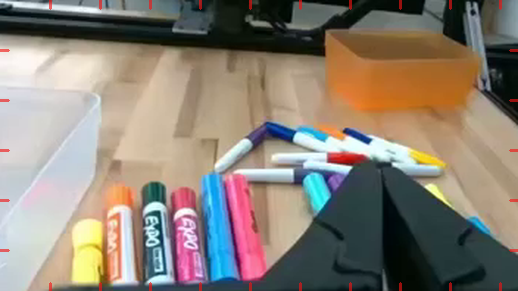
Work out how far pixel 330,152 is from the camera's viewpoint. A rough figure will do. Around 19 inches
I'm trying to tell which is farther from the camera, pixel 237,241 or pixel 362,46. Pixel 362,46
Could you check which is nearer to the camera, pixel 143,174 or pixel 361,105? Pixel 143,174
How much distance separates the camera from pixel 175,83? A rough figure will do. Around 25 inches
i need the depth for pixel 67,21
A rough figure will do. Around 30 inches
